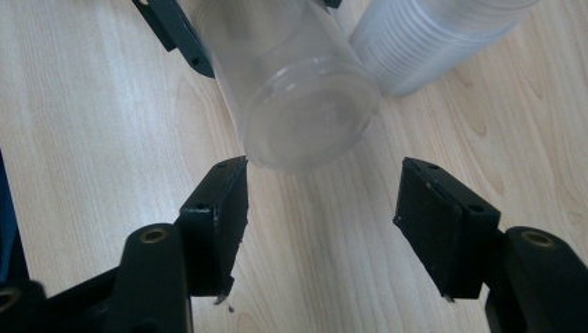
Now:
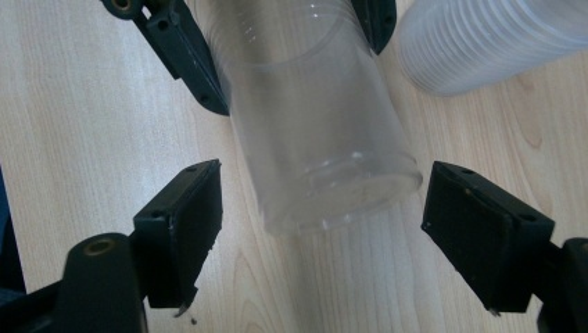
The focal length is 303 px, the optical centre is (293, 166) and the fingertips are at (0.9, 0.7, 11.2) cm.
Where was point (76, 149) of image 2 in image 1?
[76, 167]
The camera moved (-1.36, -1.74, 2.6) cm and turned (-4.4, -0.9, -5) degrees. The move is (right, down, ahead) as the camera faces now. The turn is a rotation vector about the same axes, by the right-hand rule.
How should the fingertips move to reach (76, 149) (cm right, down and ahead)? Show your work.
In image 1: (76, 167)
Lens distortion: small
Without the rotation = (76, 167) rotated by (4.4, 0.9, 5) degrees = (84, 125)
Parallax in y = 125 - 149 = -24 px
Pixels from centre = 125 - 166 = -41 px
Depth = (focal length * move down - pixels from centre * move ahead) / parallax = (303 * (-1.74) - (-41) * 2.6) / (-24) = (-527.22 - (-106.6)) / (-24) = -420.62 / (-24) = 17.5 cm
Right of the camera: about -12.7 cm
Down from the camera: about -1.0 cm
Offset = (right, down, depth) - fingertips = (-12.7, -1.0, 17.5) - (0.9, 0.7, 11.2) = (-13.6, -1.7, 6.3) cm
Is that point where the fingertips would close? no
